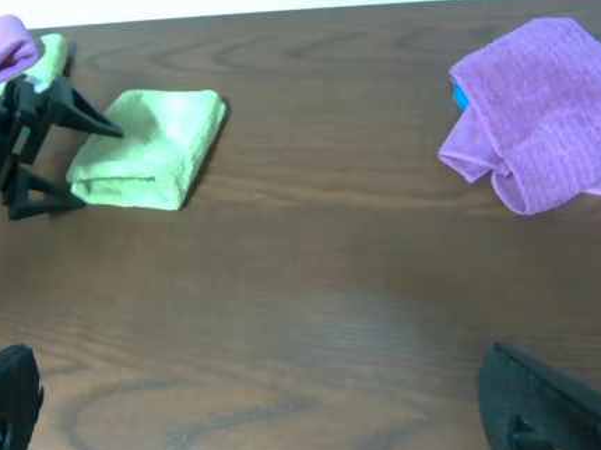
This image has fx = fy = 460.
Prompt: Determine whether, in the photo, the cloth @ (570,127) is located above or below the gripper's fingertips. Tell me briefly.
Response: The cloth @ (570,127) appears above the gripper's fingertips in the photo.

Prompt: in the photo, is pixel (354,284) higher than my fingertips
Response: Yes.

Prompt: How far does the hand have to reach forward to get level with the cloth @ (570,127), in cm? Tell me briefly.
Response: I'd say 31.1 centimetres.

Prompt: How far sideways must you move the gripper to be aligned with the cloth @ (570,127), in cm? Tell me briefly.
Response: 27.1 centimetres right, more or less.

